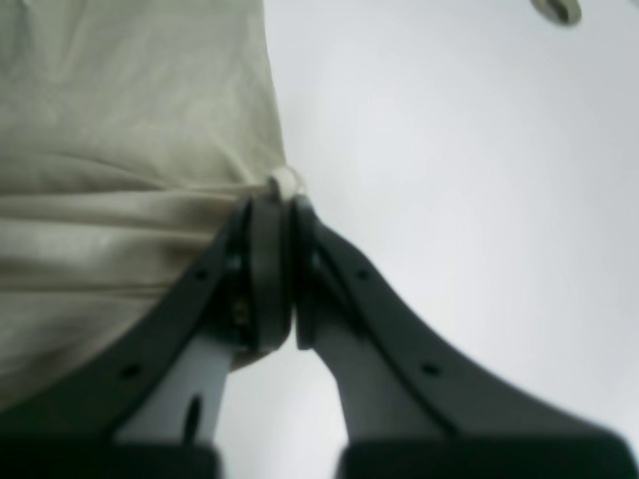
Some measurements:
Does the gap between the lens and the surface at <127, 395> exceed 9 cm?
nope

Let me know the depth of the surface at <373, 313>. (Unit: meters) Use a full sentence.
The distance between the lens and the surface at <373, 313> is 0.073 m.

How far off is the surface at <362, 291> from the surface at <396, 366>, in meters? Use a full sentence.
Measured point to point, the surface at <396, 366> and the surface at <362, 291> are 0.020 m apart.

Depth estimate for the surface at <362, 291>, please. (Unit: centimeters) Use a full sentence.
From where the picture was taken, the surface at <362, 291> is about 7.9 cm away.

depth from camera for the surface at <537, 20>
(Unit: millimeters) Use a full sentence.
The surface at <537, 20> lies at roughly 395 mm from the camera.

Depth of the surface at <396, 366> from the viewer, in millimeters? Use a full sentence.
The surface at <396, 366> is at a depth of 62 mm.

